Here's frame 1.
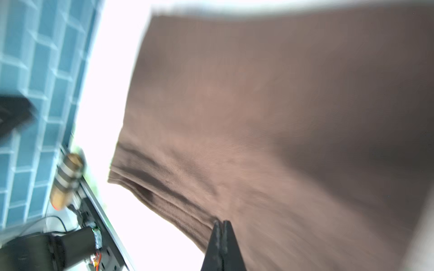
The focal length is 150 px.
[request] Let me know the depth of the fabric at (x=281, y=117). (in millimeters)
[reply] The fabric at (x=281, y=117) sits about 163 mm away.
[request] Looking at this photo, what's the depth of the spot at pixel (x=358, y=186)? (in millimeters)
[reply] Maybe 139 mm.
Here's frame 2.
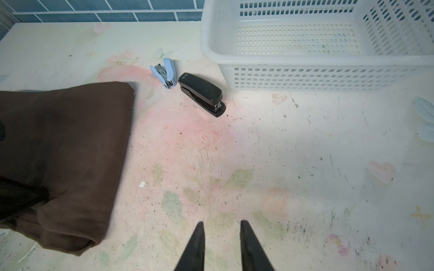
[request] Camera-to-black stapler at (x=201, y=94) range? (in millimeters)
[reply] 268 mm from the camera.
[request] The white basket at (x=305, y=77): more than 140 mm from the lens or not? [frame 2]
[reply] yes
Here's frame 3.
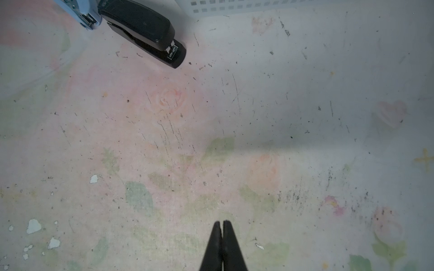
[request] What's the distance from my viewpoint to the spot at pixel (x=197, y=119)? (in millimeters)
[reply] About 199 mm.
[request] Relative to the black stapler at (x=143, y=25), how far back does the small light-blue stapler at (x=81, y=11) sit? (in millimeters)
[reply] Approximately 26 mm.
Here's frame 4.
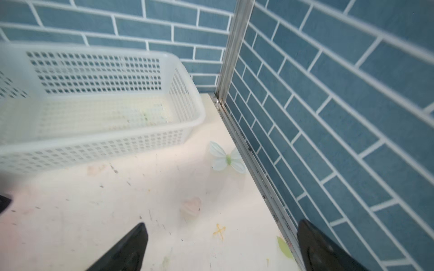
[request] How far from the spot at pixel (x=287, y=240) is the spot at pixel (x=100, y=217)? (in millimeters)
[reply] I get 358 mm.
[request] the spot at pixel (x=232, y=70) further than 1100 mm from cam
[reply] no
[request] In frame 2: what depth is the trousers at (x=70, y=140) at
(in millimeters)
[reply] 280 mm, roughly.
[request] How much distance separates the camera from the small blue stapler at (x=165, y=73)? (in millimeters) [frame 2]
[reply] I'd estimate 329 mm.
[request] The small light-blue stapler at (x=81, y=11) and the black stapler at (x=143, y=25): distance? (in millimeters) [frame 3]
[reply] The distance is about 100 mm.
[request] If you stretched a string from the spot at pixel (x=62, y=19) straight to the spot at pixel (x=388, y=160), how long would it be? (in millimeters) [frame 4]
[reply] Best guess: 612 mm.
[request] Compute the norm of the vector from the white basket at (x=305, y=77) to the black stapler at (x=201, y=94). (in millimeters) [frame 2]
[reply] Around 170 mm.
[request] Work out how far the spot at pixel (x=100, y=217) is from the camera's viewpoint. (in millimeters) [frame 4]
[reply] I'd estimate 247 mm.
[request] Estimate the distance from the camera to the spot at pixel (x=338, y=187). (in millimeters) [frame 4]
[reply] The spot at pixel (x=338, y=187) sits about 267 mm away.
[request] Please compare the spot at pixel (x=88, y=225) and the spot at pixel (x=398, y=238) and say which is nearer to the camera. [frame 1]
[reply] The spot at pixel (x=398, y=238) is the nearer one.
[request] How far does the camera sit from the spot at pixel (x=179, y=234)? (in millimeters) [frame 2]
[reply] Looks like 230 mm.
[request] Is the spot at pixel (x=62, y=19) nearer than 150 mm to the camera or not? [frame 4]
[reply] no
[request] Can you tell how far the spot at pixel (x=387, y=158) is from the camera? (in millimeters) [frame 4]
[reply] Estimated at 205 mm.
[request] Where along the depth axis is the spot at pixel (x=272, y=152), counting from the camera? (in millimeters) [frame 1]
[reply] Depth: 161 mm.
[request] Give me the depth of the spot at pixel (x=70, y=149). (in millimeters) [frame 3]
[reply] Close to 204 mm.
